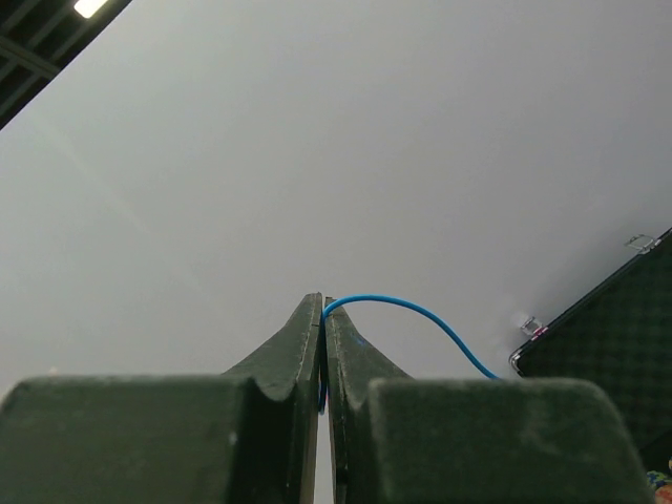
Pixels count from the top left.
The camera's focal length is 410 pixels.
How far is the spot at (183, 288) from me, looking through this camera?
Around 602mm
Estimate how far from the lens the spot at (431, 149) is.
Around 578mm
How far from the camera would you say the spot at (314, 80) is?
Around 571mm
For the log: distance between the spot at (431, 149) and the spot at (364, 133)?
Around 96mm
what depth is the spot at (490, 281) at
Around 592mm
